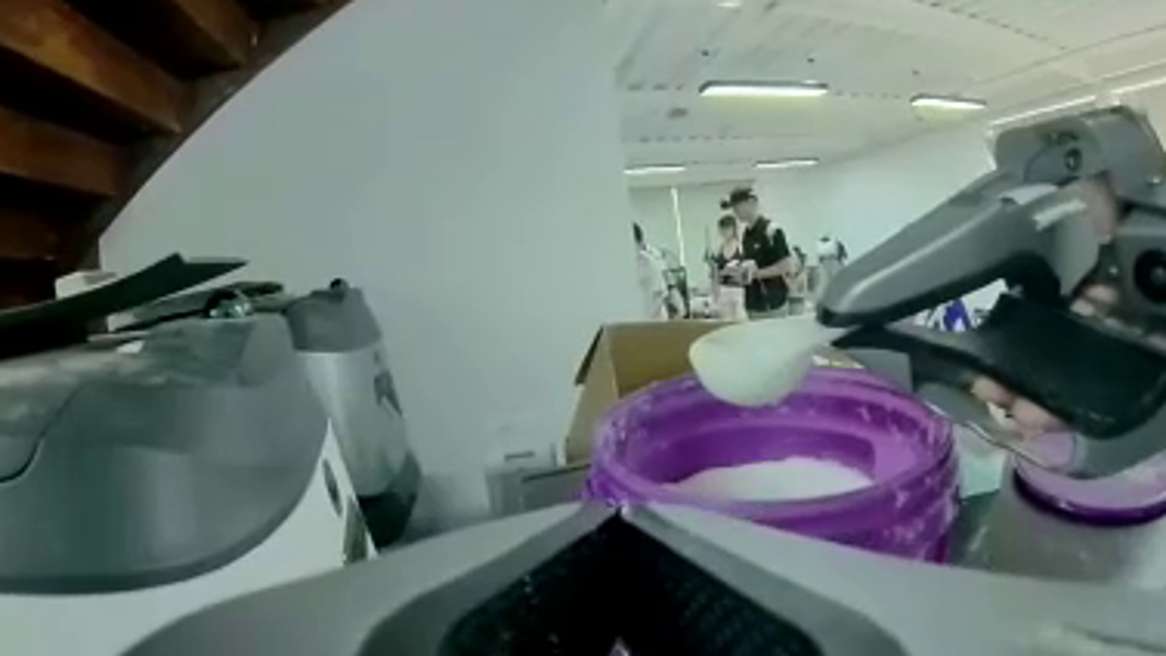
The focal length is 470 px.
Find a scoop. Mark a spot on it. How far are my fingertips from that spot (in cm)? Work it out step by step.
Where the fingertips would meet: pixel (641, 489), depth ≈ 11.0 cm
Scoop: pixel (765, 357), depth ≈ 15.6 cm
Ahead = object depth − fingertip depth = 15.6 − 11.0 = 4.6 cm
Right of the fingertips ≈ 4.6 cm
Down from the fingertips ≈ -2.5 cm
Distance = √(ahead² + right² + down²) = √(4.6² + 4.6² + (-2.5)²) = 7.0 cm
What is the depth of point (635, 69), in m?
3.48
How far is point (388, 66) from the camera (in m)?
1.23
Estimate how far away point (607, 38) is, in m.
1.48
